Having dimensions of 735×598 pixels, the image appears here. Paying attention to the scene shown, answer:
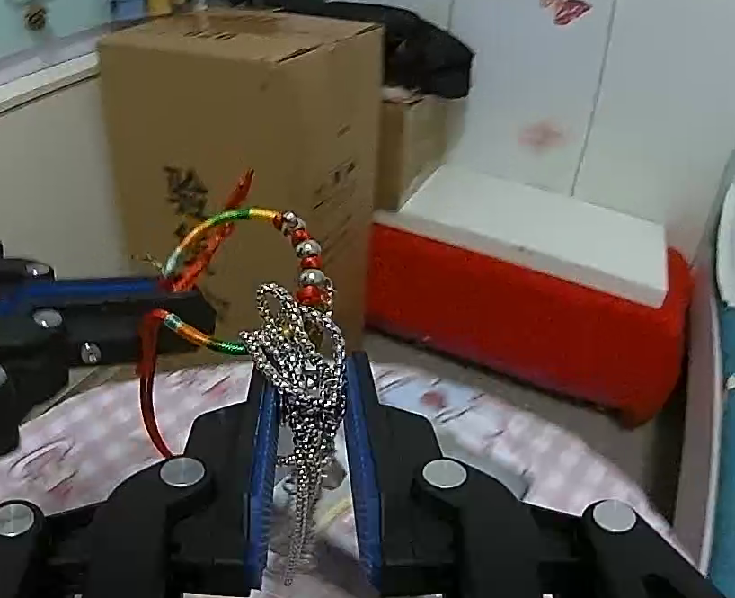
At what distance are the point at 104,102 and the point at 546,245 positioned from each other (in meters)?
0.960

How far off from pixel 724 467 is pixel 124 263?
1.241 m

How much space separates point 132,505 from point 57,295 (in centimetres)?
8.0

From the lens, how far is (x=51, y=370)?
4.18 inches

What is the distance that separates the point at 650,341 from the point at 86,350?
1.187 metres

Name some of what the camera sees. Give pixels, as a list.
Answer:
- silver chain (301, 364)

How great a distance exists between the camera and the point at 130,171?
39.06 inches

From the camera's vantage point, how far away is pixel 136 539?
0.064 meters

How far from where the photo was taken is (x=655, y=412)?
1.187 metres

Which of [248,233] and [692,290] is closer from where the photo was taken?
[248,233]

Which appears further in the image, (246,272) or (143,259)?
(143,259)

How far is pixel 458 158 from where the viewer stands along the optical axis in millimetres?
1453

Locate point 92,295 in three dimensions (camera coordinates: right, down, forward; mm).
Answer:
(-70, 0, 130)

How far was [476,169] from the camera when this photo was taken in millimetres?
1444

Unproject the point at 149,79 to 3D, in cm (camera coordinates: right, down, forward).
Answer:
(-36.4, -36.5, 83.2)

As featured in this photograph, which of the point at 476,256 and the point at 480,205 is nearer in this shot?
the point at 476,256

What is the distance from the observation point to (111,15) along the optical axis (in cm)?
95.7

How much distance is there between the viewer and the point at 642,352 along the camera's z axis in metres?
1.114
